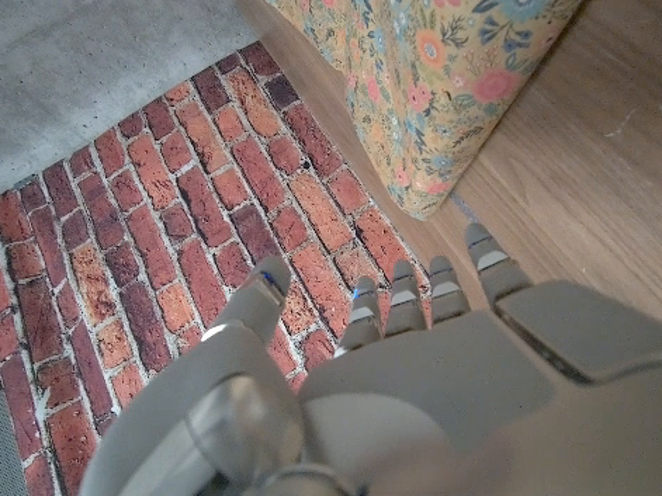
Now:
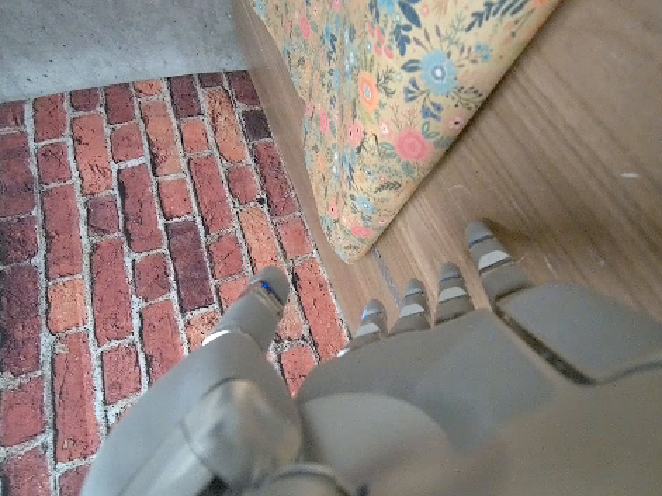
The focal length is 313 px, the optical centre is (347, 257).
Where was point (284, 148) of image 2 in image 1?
[314, 104]
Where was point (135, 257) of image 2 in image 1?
[214, 252]
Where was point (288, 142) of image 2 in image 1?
[319, 98]
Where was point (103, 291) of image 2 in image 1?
[198, 288]
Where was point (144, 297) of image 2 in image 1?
[232, 284]
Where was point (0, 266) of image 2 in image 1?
[118, 289]
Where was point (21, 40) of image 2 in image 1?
[68, 90]
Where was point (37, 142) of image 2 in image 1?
[108, 177]
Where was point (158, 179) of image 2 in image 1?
[211, 175]
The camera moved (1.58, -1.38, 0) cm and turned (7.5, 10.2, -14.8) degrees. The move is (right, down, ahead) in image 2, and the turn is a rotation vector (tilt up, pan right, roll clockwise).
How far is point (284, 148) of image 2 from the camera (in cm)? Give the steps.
Same point in image 1: (314, 104)
Lens distortion: small, but non-square pixels can throw off triangulation
Depth by eye ≈ 67.1 cm
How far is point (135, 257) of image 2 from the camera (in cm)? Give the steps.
Same point in image 1: (214, 252)
Lens distortion: small
Corrected for the turn = (214, 252) rotated by (-7.5, -10.2, 14.8) degrees = (144, 249)
Shift in x = 144 - 135 = 9 px, too small to triangulate
Depth by eye ≈ 58.9 cm
